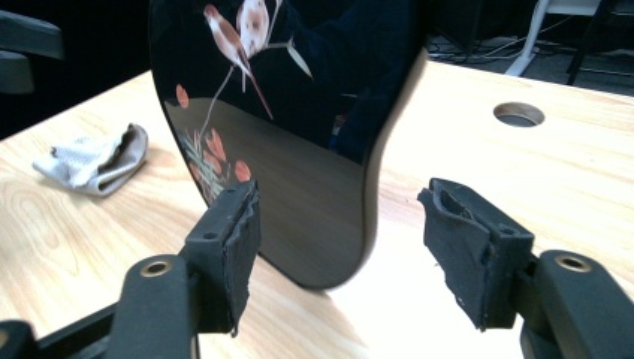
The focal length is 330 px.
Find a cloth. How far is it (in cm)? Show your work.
Position in the image: (91, 165)
Endpoints: (51, 177), (146, 153)
Span in the image = √((146 - 51)² + (177 - 153)²) = 98 px
True span ≈ 10.1 cm
Depth = focal length · true span / span in the image = 330 · 10.1 / 98 = 34.0 cm
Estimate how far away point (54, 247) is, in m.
0.29
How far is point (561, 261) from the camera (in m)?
0.07
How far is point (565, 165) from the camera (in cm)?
29.0
